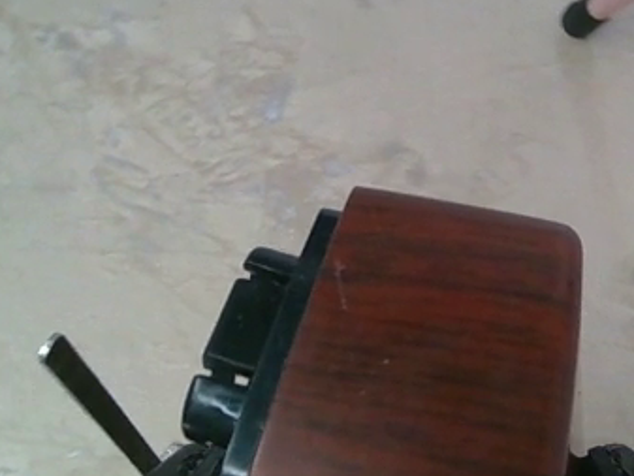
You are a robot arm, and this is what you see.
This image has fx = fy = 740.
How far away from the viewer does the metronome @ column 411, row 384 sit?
6.7 centimeters
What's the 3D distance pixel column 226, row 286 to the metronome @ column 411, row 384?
24.5 centimeters
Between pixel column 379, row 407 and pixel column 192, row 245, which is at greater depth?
pixel column 192, row 245
